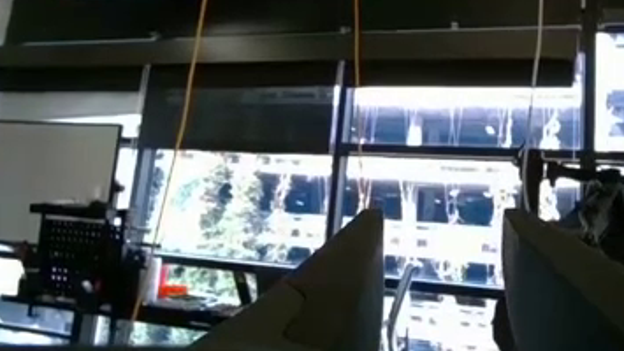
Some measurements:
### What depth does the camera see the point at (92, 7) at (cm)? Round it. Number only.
385

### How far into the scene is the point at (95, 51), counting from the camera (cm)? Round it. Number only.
374

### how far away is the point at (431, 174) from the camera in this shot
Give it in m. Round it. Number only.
3.08

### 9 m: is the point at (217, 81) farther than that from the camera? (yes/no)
No.

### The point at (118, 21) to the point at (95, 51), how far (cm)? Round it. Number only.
24

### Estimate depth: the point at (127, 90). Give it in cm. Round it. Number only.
371

